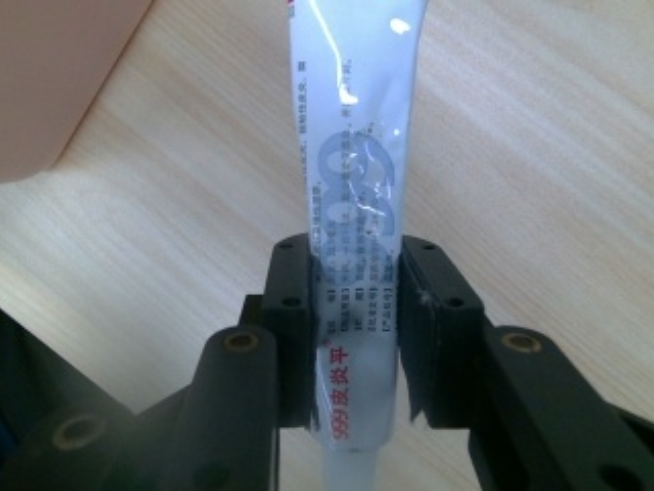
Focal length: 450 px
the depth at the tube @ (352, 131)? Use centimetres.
8.5
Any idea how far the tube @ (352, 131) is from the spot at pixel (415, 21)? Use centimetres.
2.2
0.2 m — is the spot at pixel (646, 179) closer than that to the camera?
Yes.
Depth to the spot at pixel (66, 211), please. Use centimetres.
18.6
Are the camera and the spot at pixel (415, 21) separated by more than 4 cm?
Yes.
